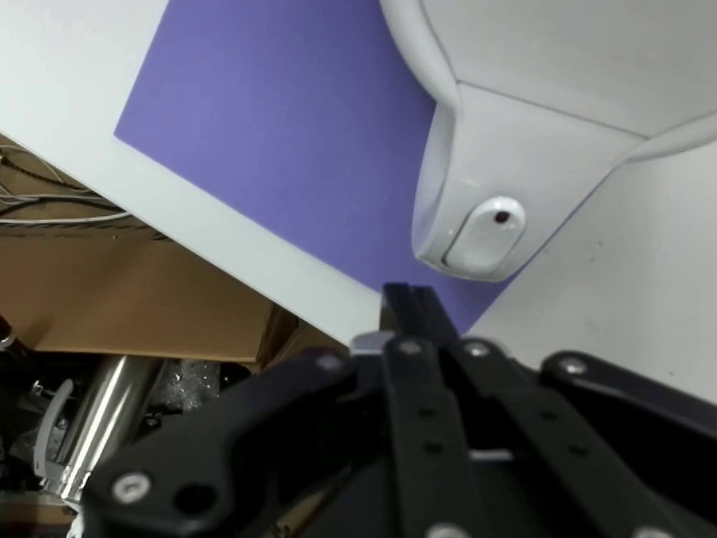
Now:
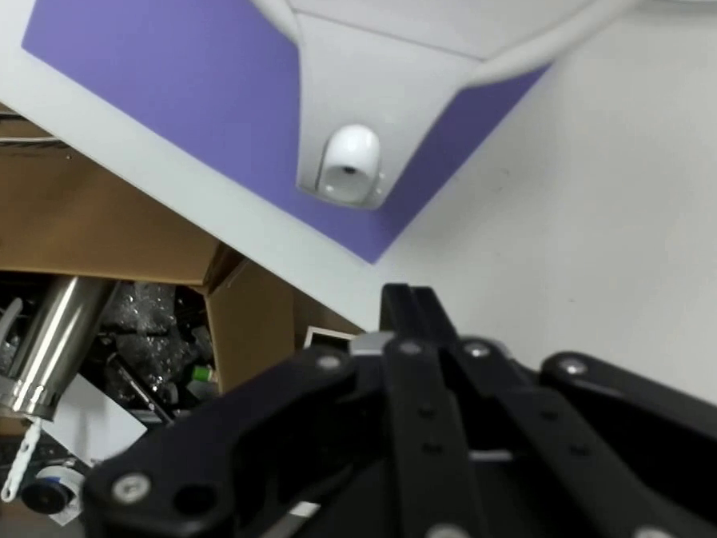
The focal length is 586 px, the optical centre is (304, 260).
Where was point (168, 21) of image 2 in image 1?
[256, 105]
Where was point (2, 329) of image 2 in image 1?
[53, 412]
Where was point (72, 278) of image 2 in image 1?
[121, 358]
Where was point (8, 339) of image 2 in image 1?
[57, 422]
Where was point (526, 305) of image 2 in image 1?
hidden
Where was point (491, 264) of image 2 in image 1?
[585, 336]
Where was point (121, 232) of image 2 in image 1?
[171, 309]
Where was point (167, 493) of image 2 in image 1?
on the gripper
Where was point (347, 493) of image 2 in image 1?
on the gripper
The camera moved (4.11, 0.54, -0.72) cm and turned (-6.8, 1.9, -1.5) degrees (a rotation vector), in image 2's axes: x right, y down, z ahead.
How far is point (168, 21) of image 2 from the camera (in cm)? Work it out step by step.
Same point in image 1: (256, 105)
Lens distortion: small
Corrected for the turn = (256, 105) rotated by (6.8, -1.9, 1.5) degrees = (239, 26)
Shift in x = 239 - 168 = 71 px
Pixels from centre = 239 - 304 = -65 px
Depth = (focal length * move right - pixels from centre * move ahead) / shift = (586 * 4.11 - (-65) * (-0.72)) / 71 = (2408.46 - 46.8) / 71 = 2361.66 / 71 = 33.3 cm
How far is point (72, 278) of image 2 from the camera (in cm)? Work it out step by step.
Same point in image 1: (121, 358)
Lens distortion: small
Corrected for the turn = (121, 358) rotated by (6.8, -1.9, 1.5) degrees = (100, 283)
Shift in x = 100 - 72 = 28 px
Pixels from centre = 100 - 304 = -204 px
Depth = (focal length * move right - pixels from centre * move ahead) / shift = (586 * 4.11 - (-204) * (-0.72)) / 28 = (2408.46 - 146.88) / 28 = 2261.58 / 28 = 80.8 cm
